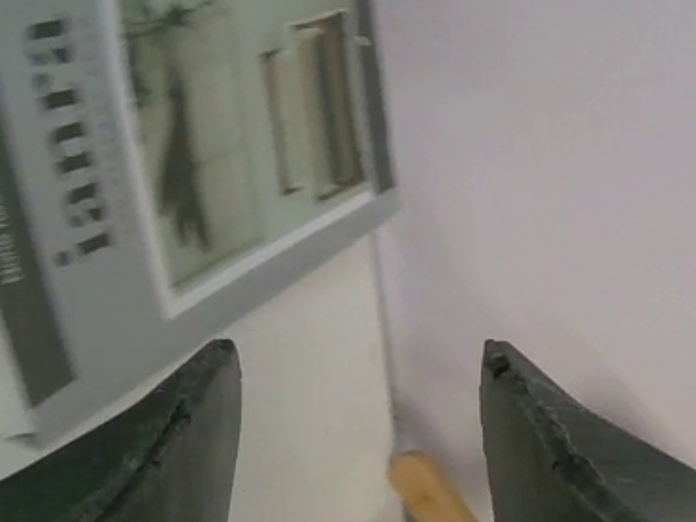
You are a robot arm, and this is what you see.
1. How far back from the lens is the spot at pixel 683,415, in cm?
42.5cm or so.
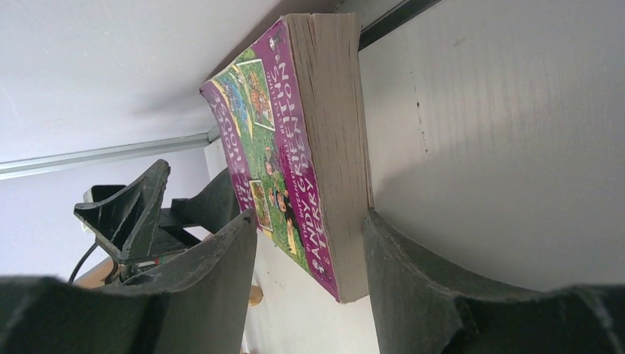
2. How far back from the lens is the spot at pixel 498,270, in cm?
9.8cm or so.
